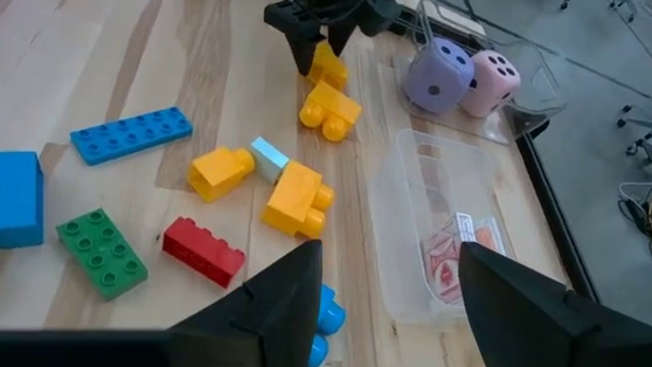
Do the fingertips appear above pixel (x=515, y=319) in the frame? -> Yes.
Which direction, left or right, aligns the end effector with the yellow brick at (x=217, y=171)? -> Hmm, left.
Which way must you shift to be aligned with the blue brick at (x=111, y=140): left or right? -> Should be left.
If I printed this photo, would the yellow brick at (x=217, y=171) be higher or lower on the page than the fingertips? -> In the photo, the yellow brick at (x=217, y=171) appears higher than the fingertips.
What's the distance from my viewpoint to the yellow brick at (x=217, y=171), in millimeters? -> Close to 343 mm.
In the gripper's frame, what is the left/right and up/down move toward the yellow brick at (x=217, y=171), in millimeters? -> You'd move 136 mm left and 48 mm down.
